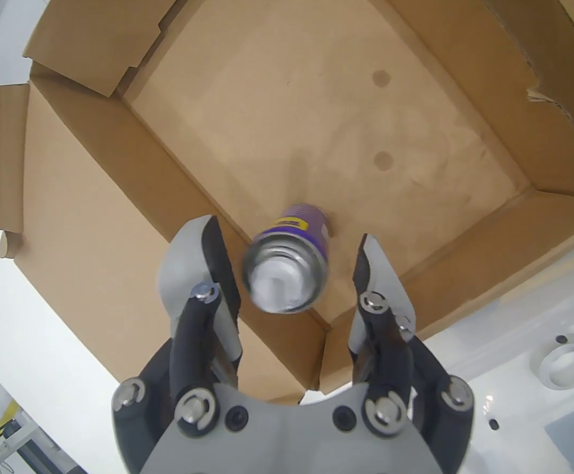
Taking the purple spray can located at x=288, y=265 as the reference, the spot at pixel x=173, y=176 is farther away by 11 centimeters.
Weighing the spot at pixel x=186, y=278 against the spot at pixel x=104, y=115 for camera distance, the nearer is the spot at pixel x=186, y=278.
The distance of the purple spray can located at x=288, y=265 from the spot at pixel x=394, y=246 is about 13 centimeters.
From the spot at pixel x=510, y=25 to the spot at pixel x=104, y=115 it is 27 centimeters.
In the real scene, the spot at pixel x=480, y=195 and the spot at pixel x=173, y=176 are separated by 24 centimeters, point to point.
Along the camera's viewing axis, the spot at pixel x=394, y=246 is 21 centimeters out.
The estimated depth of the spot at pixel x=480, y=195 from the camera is 18 centimeters.
